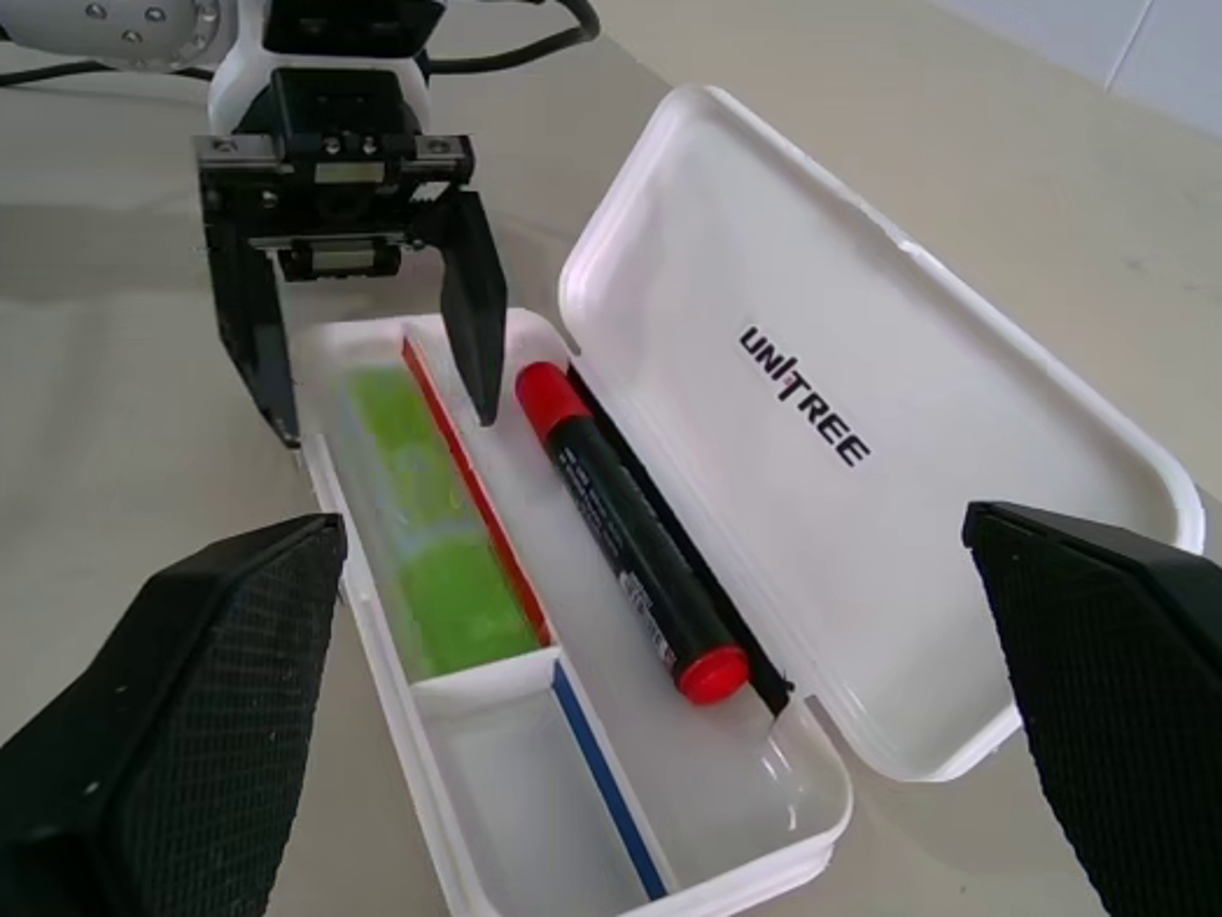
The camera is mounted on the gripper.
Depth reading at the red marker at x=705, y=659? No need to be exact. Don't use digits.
Twenty-two centimetres
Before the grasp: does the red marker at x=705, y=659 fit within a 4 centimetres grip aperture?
Yes
